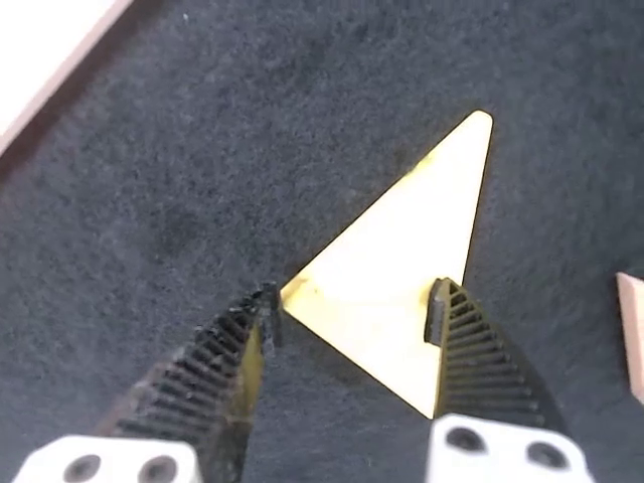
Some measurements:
1. From where this photo was taken, how far away is pixel (264,90)?
(1) 6.8 centimetres (2) 16.3 centimetres (3) 25.2 centimetres (4) 10.5 centimetres
(4)
2. Figure out the depth difference between pixel (138,378) and the closer pixel (147,153)
(1) 12.4 centimetres (2) 6.5 centimetres (3) 3.4 centimetres
(3)
3. whats closer to the camera pixel (497,259) or pixel (407,83)
(1) pixel (407,83) (2) pixel (497,259)
(1)
4. Any idea how far pixel (147,153) is from pixel (468,156)?
(1) 3.6 centimetres (2) 7.8 centimetres
(2)
5. I'd like the distance from the camera to pixel (468,156).
(1) 22.3 centimetres (2) 11.1 centimetres
(2)
